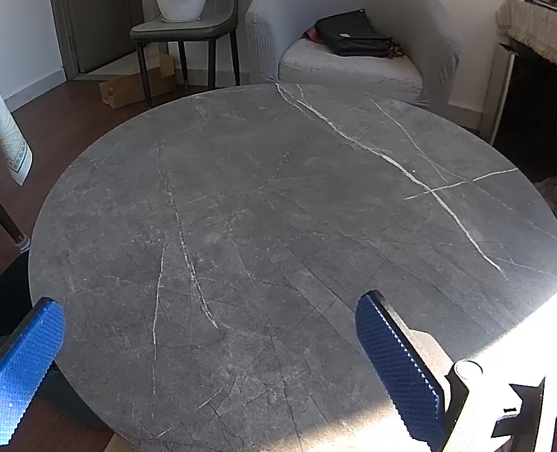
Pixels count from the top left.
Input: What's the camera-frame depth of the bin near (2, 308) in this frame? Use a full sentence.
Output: The bin near (2, 308) has a depth from the camera of 49 cm.
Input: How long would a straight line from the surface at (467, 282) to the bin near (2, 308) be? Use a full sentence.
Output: The estimated distance from the bin near (2, 308) to the surface at (467, 282) is 67 cm.
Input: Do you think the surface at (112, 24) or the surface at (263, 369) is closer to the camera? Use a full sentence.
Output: For the surface at (112, 24) versus the surface at (263, 369), closer to the camera is the surface at (263, 369).
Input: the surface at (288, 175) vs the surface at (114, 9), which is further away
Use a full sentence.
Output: Out of the surface at (288, 175) and the surface at (114, 9), the one further from the camera is the surface at (114, 9).
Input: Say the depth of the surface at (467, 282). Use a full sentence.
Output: Along the camera's viewing axis, the surface at (467, 282) is 23 cm out.
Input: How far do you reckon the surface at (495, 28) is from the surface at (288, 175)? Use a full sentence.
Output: The real-world distance between the surface at (495, 28) and the surface at (288, 175) is approximately 166 cm.
